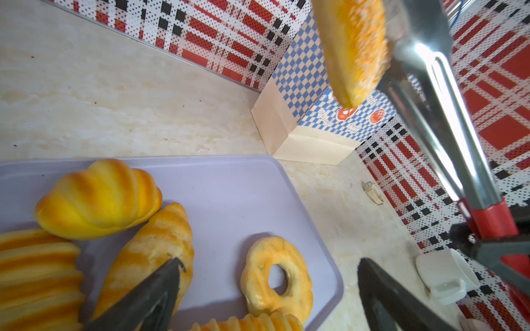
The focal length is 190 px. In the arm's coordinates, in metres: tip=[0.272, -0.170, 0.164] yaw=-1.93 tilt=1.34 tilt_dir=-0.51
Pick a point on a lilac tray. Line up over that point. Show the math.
Lilac tray: pixel (243, 194)
Going straight down, the gripper lands at: (184, 325)
Offset right in the image ≈ 0.044 m
Offset up in the image ≈ 0.164 m
Image right, in the arm's axes = (cos(yaw), sin(yaw)) = (cos(-1.93), sin(-1.93)) = (-0.352, -0.936)
Image up, in the arm's axes = (-sin(yaw), cos(yaw)) = (0.936, -0.352)
Move = offset right × image right + offset up × image up = 0.044 × (-0.352, -0.936) + 0.164 × (0.936, -0.352) = (0.138, -0.099) m
New position = tip + move = (0.272, -0.170) + (0.138, -0.099) = (0.410, -0.269) m
Distance to move = √(0.138² + (-0.099)²) = 0.170 m
Already lined up (within 0.02 m)? 0.170 ≥ 0.02, so no
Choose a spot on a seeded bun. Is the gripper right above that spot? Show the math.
Seeded bun: pixel (355, 51)
Going straight down, the gripper lands at: (184, 325)
Offset right in the image ≈ 0.017 m
Offset up in the image ≈ 0.110 m
Image right, in the arm's axes = (cos(yaw), sin(yaw)) = (cos(-1.93), sin(-1.93)) = (-0.352, -0.936)
Image up, in the arm's axes = (-sin(yaw), cos(yaw)) = (0.936, -0.352)
Move = offset right × image right + offset up × image up = 0.017 × (-0.352, -0.936) + 0.110 × (0.936, -0.352) = (0.097, -0.055) m
New position = tip + move = (0.272, -0.170) + (0.097, -0.055) = (0.369, -0.225) m
Distance to move = √(0.097² + (-0.055)²) = 0.112 m
Lined up (within 0.02 m)? 0.112 ≥ 0.02, so no
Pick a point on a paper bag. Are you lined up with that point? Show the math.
Paper bag: pixel (298, 74)
Going straight down, the gripper lands at: (184, 325)
Offset right in the image ≈ 0.065 m
Offset up in the image ≈ 0.344 m
Image right, in the arm's axes = (cos(yaw), sin(yaw)) = (cos(-1.93), sin(-1.93)) = (-0.352, -0.936)
Image up, in the arm's axes = (-sin(yaw), cos(yaw)) = (0.936, -0.352)
Move = offset right × image right + offset up × image up = 0.065 × (-0.352, -0.936) + 0.344 × (0.936, -0.352) = (0.299, -0.182) m
New position = tip + move = (0.272, -0.170) + (0.299, -0.182) = (0.571, -0.352) m
Distance to move = √(0.299² + (-0.182)²) = 0.350 m
Lined up (within 0.02 m)? 0.350 ≥ 0.02, so no
